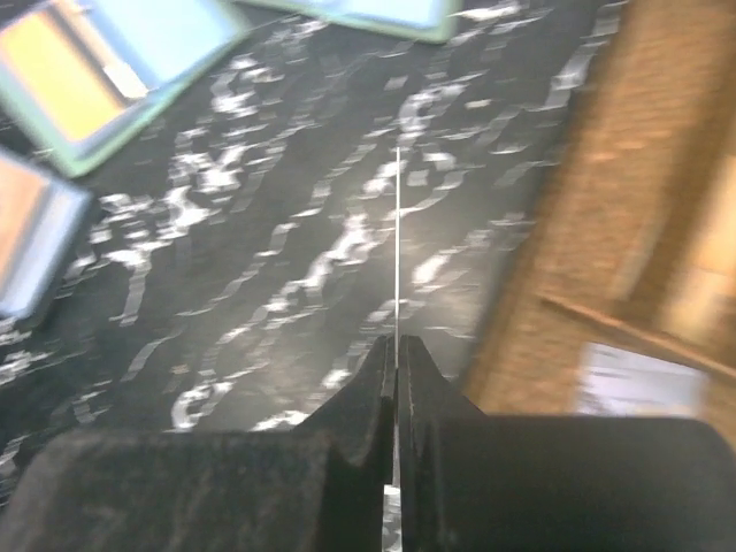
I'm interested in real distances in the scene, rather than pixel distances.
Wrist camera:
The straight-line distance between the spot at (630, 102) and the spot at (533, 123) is 7.2cm.
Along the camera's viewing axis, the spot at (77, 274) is 36.2cm out.
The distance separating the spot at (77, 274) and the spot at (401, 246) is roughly 22.7cm.
